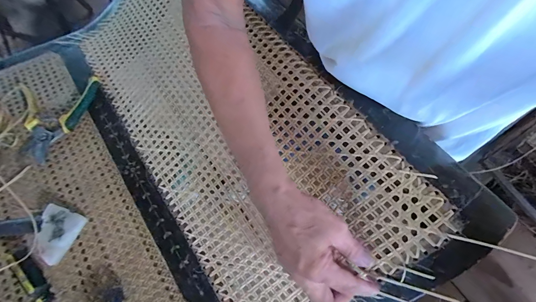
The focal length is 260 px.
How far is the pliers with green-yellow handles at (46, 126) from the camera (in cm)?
47.8
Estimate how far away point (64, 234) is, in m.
0.38
